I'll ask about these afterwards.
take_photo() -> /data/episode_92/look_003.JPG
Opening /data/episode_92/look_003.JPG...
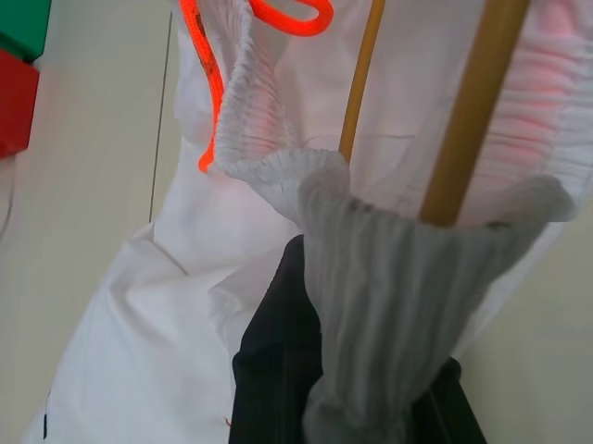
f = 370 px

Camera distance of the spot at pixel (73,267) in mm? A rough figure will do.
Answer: 299 mm
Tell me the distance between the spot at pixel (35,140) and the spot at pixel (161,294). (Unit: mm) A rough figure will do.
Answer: 310 mm
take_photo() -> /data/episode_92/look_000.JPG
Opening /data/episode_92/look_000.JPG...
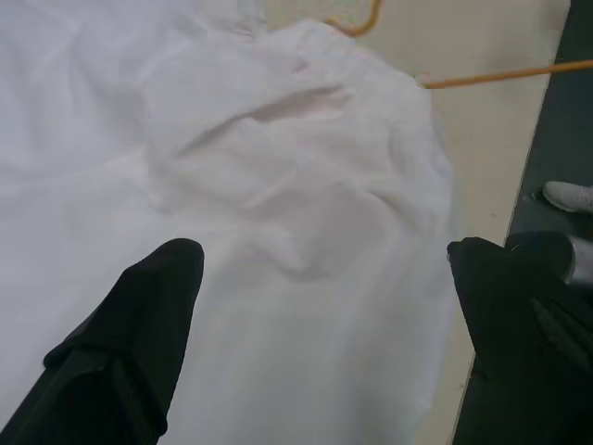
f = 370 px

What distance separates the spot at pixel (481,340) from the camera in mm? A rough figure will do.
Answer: 82 mm
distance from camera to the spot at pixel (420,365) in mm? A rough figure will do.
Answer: 163 mm
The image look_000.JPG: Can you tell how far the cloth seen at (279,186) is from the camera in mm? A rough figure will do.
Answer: 205 mm
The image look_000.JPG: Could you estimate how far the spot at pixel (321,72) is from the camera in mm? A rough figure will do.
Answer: 282 mm
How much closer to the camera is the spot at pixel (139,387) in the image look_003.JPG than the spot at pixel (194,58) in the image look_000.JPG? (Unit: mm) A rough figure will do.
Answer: 77 mm
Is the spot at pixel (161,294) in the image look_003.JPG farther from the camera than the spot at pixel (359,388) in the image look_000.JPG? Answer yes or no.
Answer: yes
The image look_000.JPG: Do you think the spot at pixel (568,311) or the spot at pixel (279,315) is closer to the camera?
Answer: the spot at pixel (568,311)
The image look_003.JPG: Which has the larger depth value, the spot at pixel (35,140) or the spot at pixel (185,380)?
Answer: the spot at pixel (35,140)
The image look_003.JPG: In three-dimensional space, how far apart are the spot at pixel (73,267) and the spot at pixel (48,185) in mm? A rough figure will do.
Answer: 108 mm
